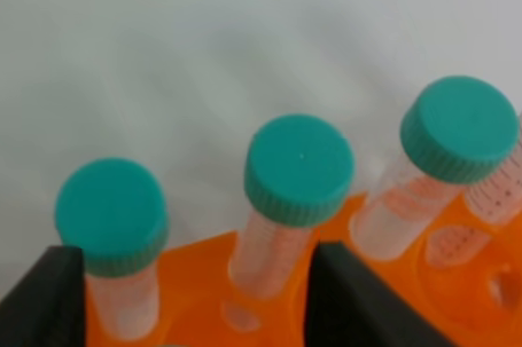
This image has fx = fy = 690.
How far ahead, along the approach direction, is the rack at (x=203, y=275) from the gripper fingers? Approximately 45 millimeters
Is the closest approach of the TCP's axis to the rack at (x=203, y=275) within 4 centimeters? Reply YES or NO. YES
